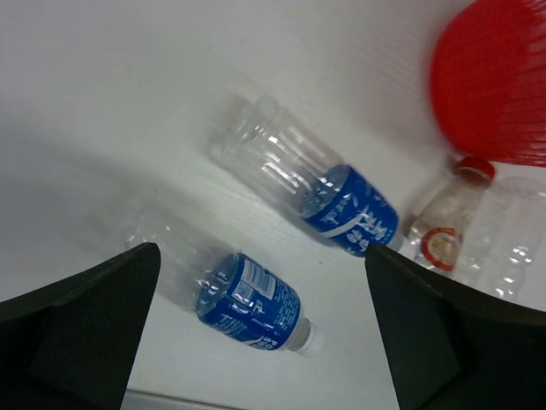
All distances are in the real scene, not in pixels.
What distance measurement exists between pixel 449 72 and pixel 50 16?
34.8 centimetres

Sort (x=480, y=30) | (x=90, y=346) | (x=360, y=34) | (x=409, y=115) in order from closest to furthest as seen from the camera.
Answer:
(x=90, y=346)
(x=480, y=30)
(x=360, y=34)
(x=409, y=115)

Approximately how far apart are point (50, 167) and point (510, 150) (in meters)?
0.403

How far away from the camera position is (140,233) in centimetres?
28.6

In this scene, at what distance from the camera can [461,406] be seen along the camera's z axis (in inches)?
2.98

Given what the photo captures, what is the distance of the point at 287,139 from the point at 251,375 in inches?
8.98

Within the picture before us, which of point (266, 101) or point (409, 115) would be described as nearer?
point (266, 101)

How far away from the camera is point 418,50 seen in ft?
1.186

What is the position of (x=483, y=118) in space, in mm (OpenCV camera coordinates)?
(198, -81, 322)

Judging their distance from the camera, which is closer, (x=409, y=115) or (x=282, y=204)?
(x=282, y=204)

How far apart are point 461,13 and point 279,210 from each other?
0.260 meters

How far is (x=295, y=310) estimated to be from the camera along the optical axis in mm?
281

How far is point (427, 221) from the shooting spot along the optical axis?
357 mm

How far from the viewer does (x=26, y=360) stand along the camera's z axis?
7.1cm

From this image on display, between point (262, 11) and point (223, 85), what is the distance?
7.5cm

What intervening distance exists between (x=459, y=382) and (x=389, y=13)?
36.5 centimetres

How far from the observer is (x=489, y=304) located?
79 mm

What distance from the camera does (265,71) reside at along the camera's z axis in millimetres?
310

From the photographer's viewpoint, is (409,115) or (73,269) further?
(409,115)

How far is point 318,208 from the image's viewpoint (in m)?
0.286

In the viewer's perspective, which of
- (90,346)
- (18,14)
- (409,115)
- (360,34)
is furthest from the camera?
(409,115)

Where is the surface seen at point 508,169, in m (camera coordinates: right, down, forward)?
(0.289, -0.044, 0.418)

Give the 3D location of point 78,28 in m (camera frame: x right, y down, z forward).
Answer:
(-0.147, -0.133, 0.260)
